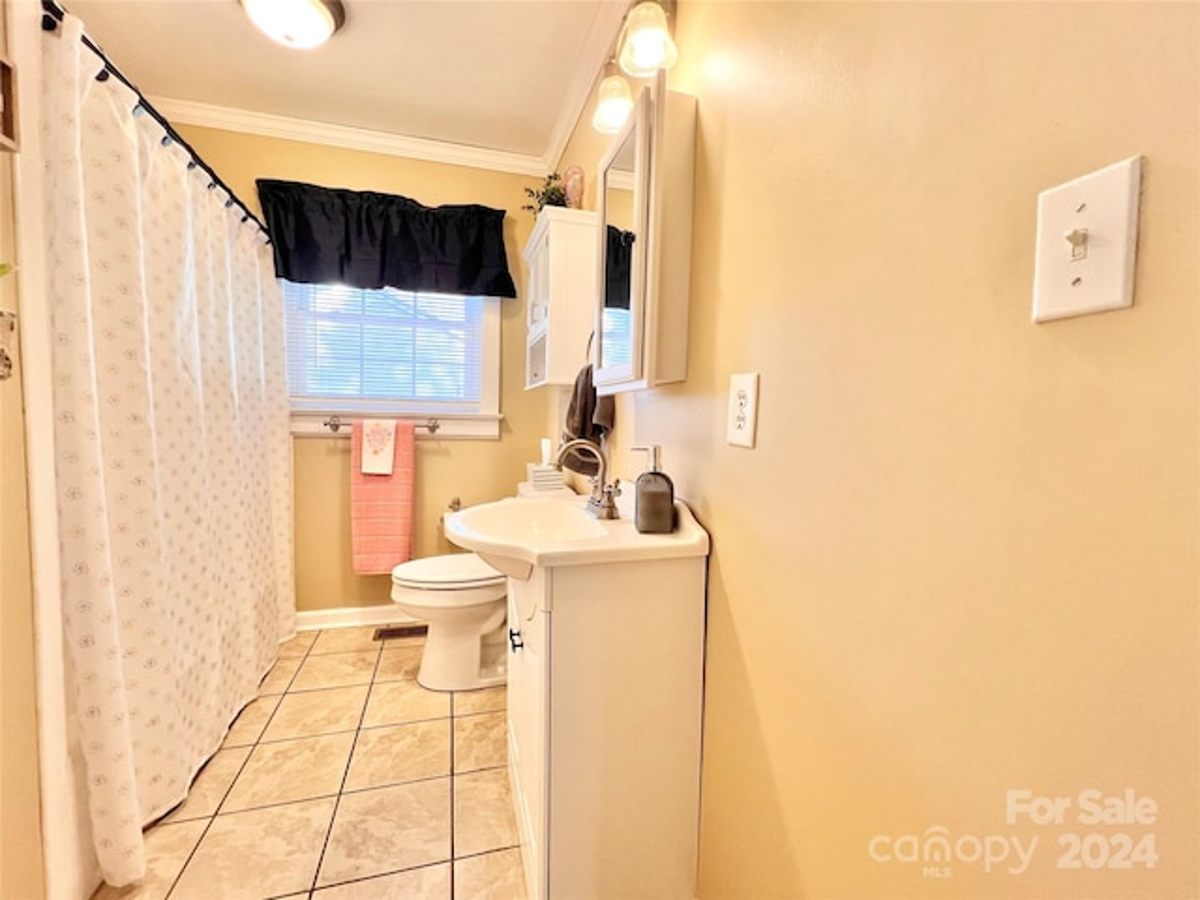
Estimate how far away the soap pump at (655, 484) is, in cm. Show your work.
Opposite edges: (654, 444), (654, 534)
Real size ≈ 19.7 cm
Apparent size = 534 - 444 = 90 px
Focal length ≈ 500 px
Depth = focal length × real size / apparent size = 500 × 19.7 / 90 = 109.4 cm
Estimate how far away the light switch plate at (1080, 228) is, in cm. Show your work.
Opposite edges: (1140, 156), (1034, 321)
Real size ≈ 16.7 cm
Apparent size = √((1140 - 1034)² + (321 - 156)²) = 196 px
Depth = focal length × real size / apparent size = 500 × 16.7 / 196 = 42.6 cm
